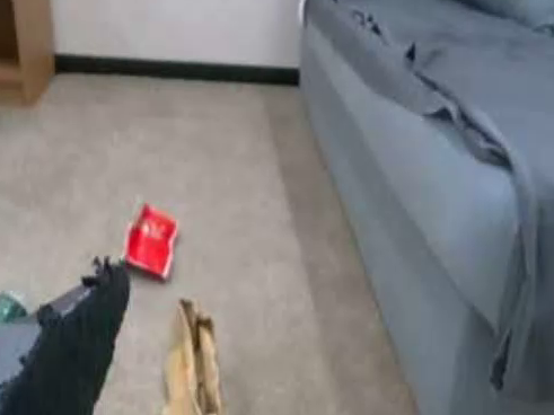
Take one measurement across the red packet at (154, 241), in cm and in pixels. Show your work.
Actual size ≈ 8.1 cm
Endpoints: (129, 230), (173, 250)
Size in pixels = √((173 - 129)² + (250 - 230)²) = 48 px
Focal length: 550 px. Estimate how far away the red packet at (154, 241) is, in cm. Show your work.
Depth = focal length × actual size / size in pixels = 550 × 8.1 / 48 = 92.8 cm
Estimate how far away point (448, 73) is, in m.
0.767
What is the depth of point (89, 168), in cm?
126.3
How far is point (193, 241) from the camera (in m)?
1.059
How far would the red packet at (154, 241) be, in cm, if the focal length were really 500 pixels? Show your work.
Depth = focal length × actual size / size in pixels = 500 × 8.1 / 48 = 84.4 cm
